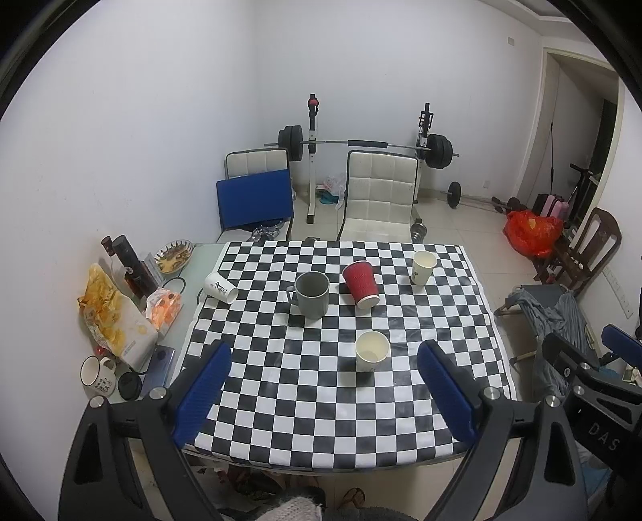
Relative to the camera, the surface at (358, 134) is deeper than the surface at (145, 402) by 2.026 meters.
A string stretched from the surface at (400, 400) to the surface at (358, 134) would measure 2.278 meters.
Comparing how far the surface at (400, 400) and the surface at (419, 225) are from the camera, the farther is the surface at (419, 225).
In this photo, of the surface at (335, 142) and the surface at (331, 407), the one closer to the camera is the surface at (331, 407).
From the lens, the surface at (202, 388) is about 0.084 meters away.
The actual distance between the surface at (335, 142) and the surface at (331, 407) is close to 2.036 meters.
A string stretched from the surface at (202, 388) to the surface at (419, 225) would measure 2.152 meters.
